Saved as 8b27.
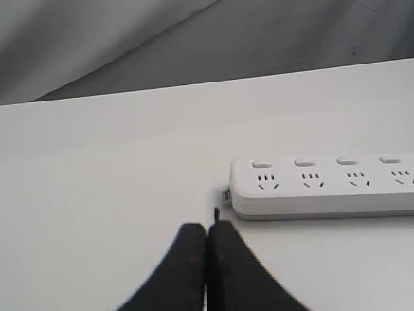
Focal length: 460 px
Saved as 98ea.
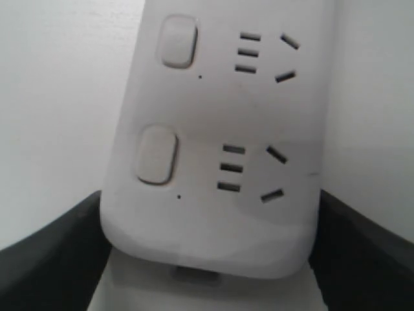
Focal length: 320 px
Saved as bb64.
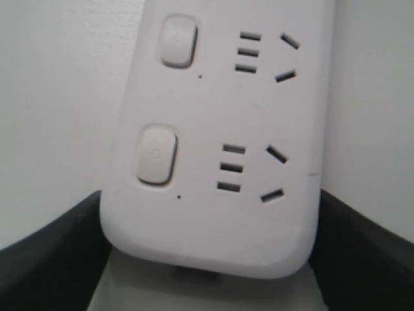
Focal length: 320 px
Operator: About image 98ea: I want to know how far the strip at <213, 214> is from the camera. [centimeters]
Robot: ~9.1 cm.
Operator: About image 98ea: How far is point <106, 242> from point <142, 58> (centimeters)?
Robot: ~6.2 cm.
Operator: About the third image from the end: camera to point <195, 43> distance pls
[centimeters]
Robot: ~106.1 cm.
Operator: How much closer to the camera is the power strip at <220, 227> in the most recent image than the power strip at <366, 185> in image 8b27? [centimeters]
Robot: 32.5 cm.
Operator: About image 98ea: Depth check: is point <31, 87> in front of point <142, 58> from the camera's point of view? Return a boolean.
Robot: False
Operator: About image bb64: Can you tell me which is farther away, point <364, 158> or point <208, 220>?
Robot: Point <364, 158>.
